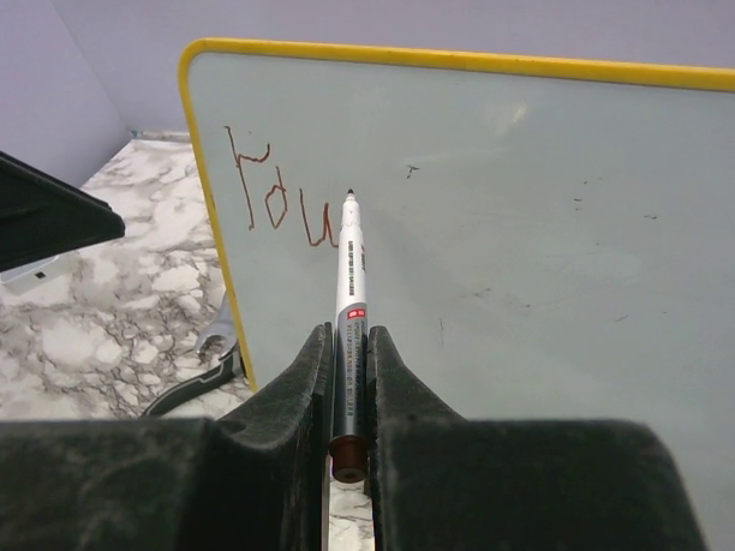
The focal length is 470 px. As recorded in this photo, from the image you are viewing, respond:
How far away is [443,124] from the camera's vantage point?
0.643ft

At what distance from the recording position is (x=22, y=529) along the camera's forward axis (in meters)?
0.030

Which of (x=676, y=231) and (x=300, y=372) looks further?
(x=676, y=231)

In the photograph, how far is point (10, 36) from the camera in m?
0.620

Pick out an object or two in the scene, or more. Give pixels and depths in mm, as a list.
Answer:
- white marker [350,268]: 165 mm

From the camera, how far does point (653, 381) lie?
0.207m

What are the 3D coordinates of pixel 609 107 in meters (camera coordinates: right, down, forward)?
(0.086, -0.059, 0.164)

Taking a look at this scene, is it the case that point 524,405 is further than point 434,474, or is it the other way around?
point 524,405

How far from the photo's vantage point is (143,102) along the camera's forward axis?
0.755 m

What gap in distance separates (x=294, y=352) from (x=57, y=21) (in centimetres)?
66.5

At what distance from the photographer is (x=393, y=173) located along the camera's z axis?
0.721 ft

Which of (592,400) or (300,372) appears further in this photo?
(592,400)

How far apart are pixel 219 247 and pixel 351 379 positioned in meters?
0.217

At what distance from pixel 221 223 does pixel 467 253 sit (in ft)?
0.524

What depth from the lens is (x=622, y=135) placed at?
0.544 feet

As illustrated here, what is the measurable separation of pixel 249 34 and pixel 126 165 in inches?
11.04

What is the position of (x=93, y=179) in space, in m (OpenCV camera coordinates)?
(-0.408, -0.143, 0.701)

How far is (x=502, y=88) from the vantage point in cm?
17.8
